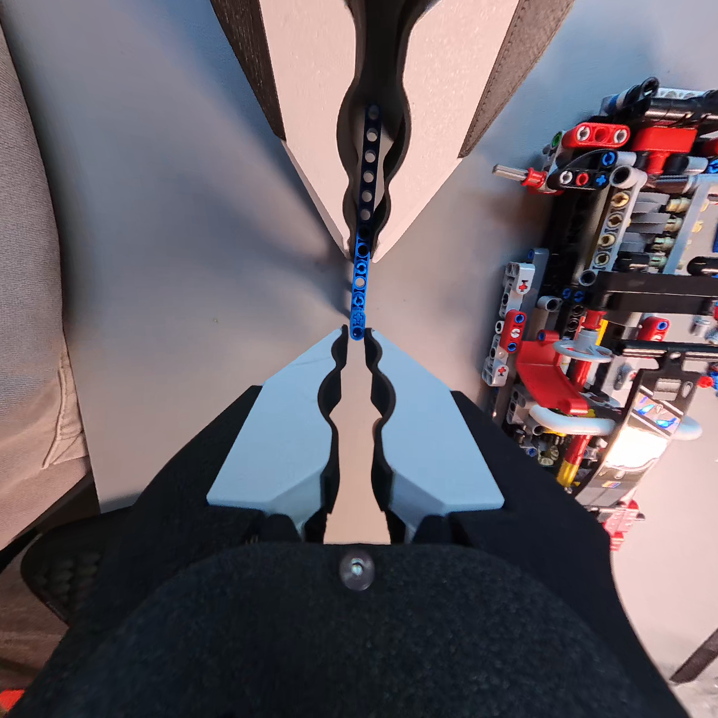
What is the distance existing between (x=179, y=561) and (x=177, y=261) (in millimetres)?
158

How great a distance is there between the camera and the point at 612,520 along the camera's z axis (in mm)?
178

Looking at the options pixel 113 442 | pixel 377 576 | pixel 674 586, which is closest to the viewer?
pixel 377 576

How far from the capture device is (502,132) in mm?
147

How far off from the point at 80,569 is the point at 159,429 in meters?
0.129

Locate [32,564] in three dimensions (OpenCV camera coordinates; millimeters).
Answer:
(-242, 153, 224)

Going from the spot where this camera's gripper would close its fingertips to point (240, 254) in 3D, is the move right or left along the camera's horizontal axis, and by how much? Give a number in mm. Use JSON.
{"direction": "left", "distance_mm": 65}

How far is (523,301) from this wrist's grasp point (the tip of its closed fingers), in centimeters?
9.4

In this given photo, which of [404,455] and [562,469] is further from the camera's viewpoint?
[562,469]

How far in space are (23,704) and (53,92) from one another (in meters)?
0.214

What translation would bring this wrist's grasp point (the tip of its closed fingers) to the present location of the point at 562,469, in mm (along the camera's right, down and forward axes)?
(118, 78, 22)

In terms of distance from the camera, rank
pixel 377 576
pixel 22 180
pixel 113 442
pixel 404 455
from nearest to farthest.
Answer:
1. pixel 377 576
2. pixel 404 455
3. pixel 22 180
4. pixel 113 442

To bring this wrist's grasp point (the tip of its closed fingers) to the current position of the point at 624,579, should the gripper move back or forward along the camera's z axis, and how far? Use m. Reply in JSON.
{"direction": "forward", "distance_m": 0.122}

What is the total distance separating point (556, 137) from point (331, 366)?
14.5cm

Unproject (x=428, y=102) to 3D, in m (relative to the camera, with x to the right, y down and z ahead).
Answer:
(0.021, -0.077, 0.091)

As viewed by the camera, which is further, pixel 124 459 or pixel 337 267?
pixel 124 459

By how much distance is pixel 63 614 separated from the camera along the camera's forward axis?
0.241 meters

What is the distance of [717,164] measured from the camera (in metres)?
0.130

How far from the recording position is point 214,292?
0.564 ft

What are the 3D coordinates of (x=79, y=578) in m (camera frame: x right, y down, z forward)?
(-0.209, 0.164, 0.225)

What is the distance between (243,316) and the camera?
177mm

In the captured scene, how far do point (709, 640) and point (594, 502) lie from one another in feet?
1.190

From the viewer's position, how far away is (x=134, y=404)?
0.196 meters

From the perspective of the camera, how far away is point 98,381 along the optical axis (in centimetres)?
18.9

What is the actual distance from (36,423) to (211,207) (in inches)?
5.99

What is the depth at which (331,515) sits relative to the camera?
237 mm

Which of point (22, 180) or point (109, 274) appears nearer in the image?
point (22, 180)
